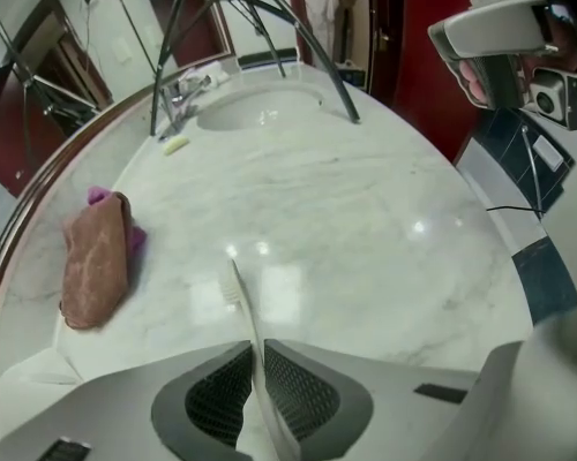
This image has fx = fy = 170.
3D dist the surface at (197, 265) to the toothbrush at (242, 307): 2.4 inches
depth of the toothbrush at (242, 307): 4.7 inches
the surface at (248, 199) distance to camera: 7.5 inches
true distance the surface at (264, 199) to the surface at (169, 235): 4.6 inches
